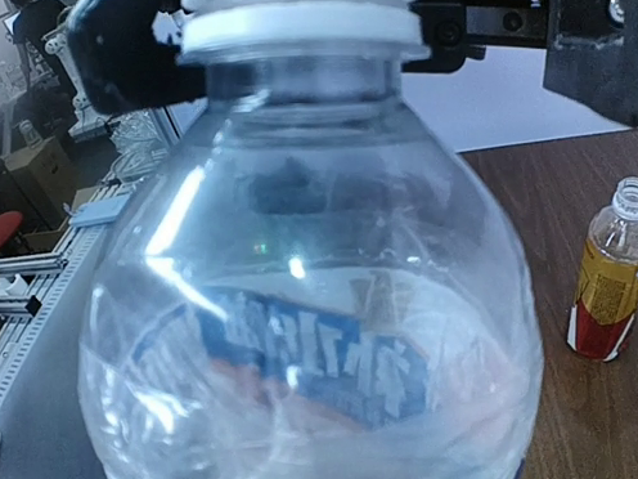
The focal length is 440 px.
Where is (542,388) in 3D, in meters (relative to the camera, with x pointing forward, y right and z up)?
(0.356, 0.208, -0.141)

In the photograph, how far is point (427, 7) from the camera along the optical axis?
0.318ft

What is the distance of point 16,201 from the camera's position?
2.223m

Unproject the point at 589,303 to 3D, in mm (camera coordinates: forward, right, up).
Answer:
(319, 228, -57)

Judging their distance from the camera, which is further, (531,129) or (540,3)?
(531,129)

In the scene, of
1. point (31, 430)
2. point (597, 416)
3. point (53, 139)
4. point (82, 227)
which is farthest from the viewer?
point (53, 139)

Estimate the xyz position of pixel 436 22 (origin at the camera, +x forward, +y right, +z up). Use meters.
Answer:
(0.099, 0.030, 0.055)

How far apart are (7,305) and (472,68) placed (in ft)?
2.934

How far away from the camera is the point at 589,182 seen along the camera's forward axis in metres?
0.527

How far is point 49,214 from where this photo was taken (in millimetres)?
2293

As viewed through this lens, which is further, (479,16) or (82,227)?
(82,227)

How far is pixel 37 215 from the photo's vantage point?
7.531 feet

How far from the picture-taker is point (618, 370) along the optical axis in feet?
1.106

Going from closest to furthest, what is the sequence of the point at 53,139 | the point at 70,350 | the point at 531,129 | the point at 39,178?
the point at 70,350
the point at 531,129
the point at 39,178
the point at 53,139

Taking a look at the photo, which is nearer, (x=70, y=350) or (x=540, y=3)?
(x=540, y=3)

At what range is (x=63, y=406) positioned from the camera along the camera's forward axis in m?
0.478

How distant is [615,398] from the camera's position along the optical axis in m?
0.319

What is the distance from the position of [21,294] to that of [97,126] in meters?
0.700

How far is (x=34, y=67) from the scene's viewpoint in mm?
2675

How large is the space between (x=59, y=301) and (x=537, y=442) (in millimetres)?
712

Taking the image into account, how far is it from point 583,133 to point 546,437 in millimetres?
530

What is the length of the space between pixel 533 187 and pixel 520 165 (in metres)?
0.057

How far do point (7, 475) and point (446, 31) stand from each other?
641mm
